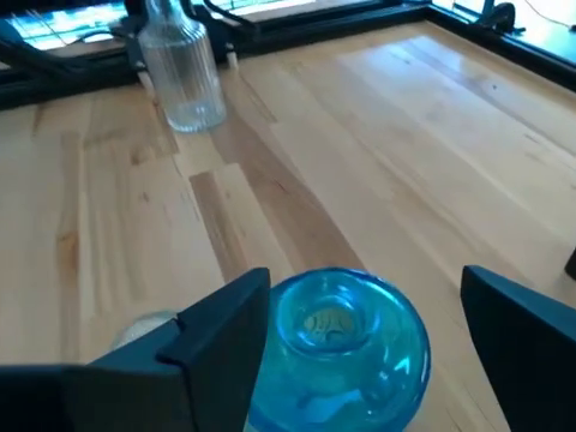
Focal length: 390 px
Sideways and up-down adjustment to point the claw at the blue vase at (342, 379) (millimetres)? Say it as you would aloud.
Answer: left by seven millimetres, down by thirty-seven millimetres
